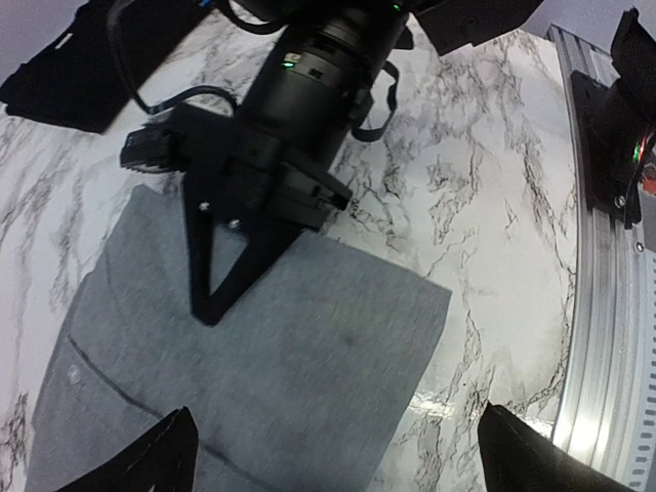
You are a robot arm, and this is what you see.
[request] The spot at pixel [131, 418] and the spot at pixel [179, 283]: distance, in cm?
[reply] Estimated: 9.7 cm.
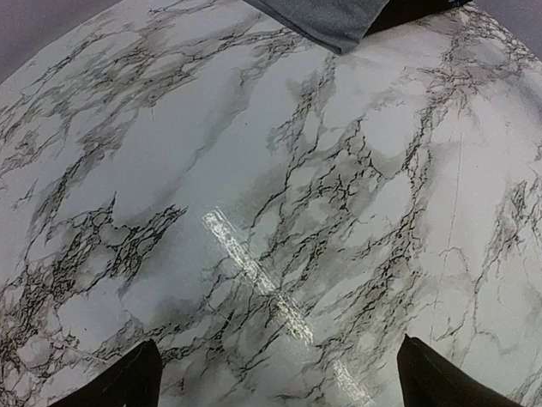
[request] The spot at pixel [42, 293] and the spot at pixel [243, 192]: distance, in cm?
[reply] Estimated: 17.3 cm.
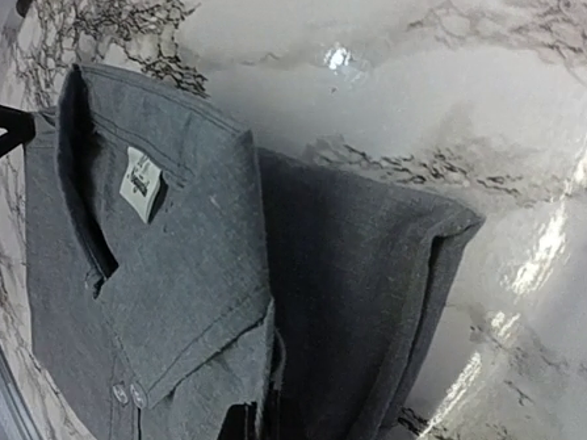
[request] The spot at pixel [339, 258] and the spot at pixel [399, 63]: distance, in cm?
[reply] Estimated: 8.0 cm.
